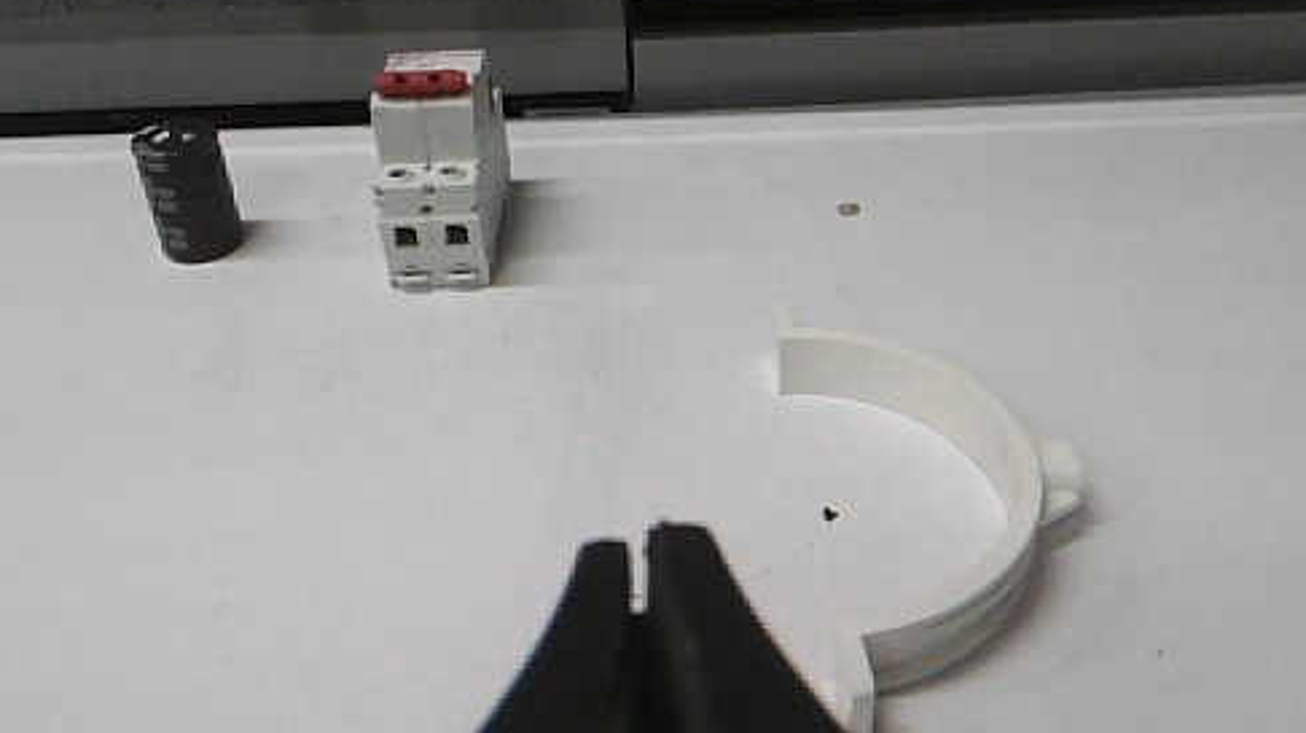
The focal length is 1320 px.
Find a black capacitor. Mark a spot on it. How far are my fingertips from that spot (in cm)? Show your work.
Where the fingertips would meet: pixel (667, 637), depth ≈ 11.7 cm
Black capacitor: pixel (178, 157), depth ≈ 46.6 cm
Ahead = object depth − fingertip depth = 46.6 − 11.7 = 34.9 cm
Right of the fingertips ≈ -16.3 cm
Down from the fingertips ≈ -7.3 cm
Straight-line distance = √(ahead² + right² + down²) = √(34.9² + (-16.3)² + (-7.3)²) = 39.2 cm
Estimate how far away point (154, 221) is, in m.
0.487
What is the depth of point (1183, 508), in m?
0.356
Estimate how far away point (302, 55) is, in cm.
57.1
